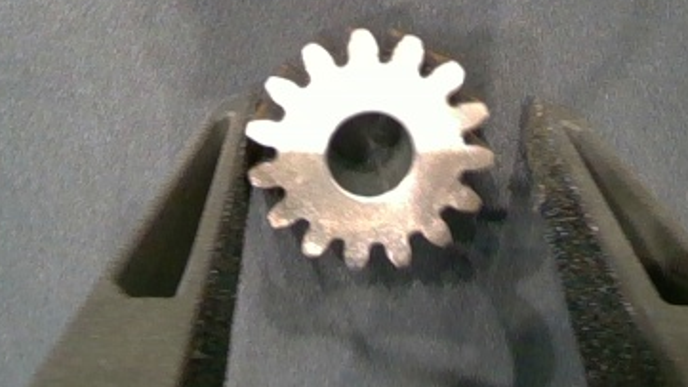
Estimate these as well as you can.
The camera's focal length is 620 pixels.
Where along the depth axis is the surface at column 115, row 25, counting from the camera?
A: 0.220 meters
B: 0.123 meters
B
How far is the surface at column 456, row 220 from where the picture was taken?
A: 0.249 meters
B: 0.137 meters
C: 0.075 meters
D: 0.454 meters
B
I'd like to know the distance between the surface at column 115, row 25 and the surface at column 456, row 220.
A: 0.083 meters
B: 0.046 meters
A
